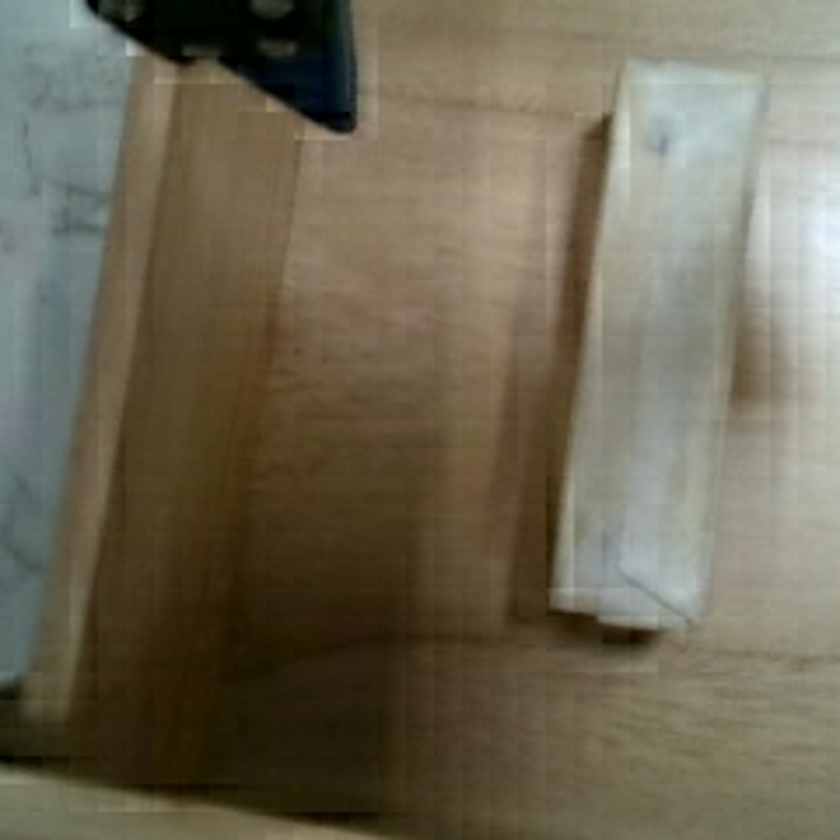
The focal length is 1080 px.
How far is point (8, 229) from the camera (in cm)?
31.1
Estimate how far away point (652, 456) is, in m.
0.221
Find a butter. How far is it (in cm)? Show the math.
Location: (663, 341)
Edge pixels: (621, 628), (689, 65)
Size in the image = √((689 − 621)² + (628 − 65)²) = 567 px
Actual size ≈ 11.9 cm
Depth = focal length × actual size ÷ size in the image = 1080 × 11.9 ÷ 567 = 22.7 cm
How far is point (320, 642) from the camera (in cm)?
25.5
